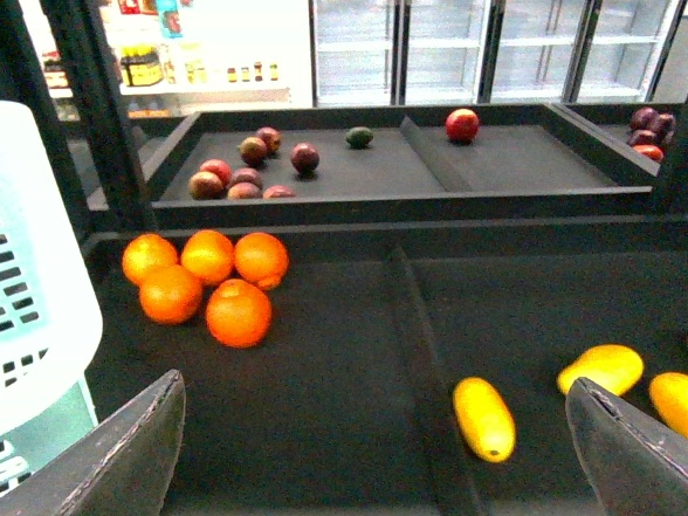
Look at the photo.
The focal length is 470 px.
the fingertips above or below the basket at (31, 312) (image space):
below
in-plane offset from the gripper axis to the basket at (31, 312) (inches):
11.7 to the left, 6.7 down
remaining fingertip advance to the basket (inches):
11.3
